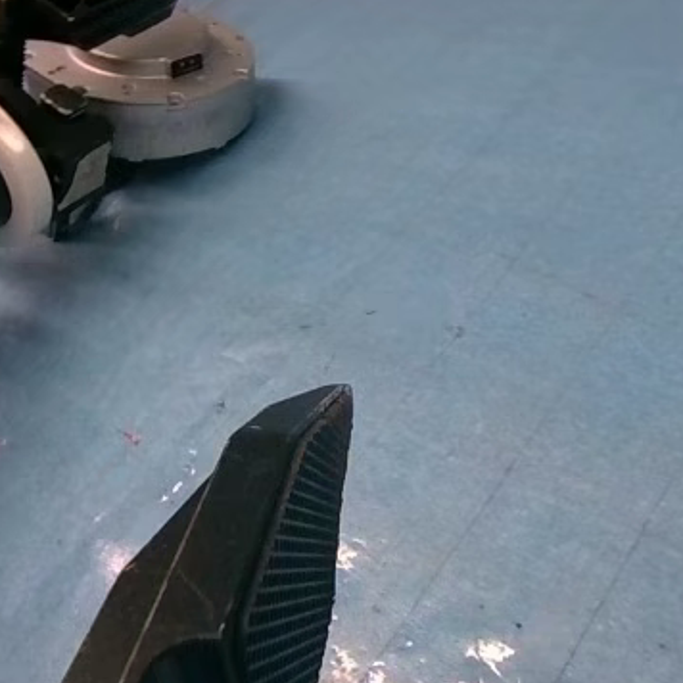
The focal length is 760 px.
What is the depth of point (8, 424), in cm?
23.8
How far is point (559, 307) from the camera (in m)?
0.20
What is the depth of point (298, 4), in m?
0.43
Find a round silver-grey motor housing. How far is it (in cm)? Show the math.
Location: (171, 85)
Endpoints: (132, 37), (157, 158)
Size in the image = √((157 − 132)² + (158 − 37)²) = 124 px
True size ≈ 4.8 cm
Depth = focal length × true size / size in the image = 760 × 4.8 / 124 = 29.4 cm
